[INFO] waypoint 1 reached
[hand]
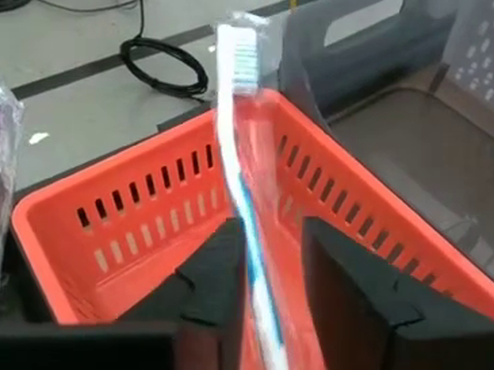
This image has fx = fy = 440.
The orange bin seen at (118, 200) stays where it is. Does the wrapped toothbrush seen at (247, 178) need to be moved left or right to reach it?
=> left
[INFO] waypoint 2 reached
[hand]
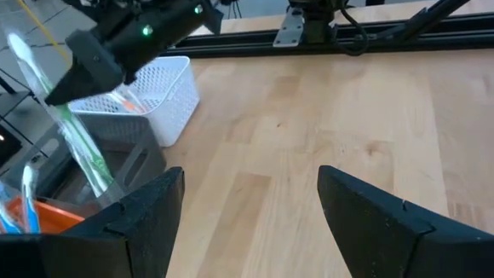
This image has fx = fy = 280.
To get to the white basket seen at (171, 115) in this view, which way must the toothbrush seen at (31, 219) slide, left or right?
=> right
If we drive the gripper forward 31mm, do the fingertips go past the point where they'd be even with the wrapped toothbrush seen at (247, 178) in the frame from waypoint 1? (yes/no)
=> no
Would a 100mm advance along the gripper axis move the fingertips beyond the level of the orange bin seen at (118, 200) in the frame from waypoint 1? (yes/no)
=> yes
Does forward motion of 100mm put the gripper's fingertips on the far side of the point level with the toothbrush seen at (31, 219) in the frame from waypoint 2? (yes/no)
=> no
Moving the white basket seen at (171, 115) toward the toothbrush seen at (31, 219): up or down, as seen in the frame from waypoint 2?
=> down
